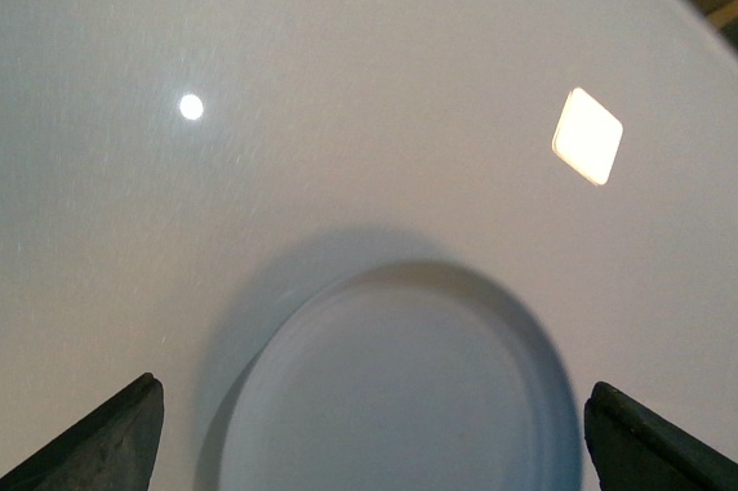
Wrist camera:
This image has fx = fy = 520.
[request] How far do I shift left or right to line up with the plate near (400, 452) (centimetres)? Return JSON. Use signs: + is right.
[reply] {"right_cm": 3.0}
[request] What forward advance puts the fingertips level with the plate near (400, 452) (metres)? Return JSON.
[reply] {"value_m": 0.104}
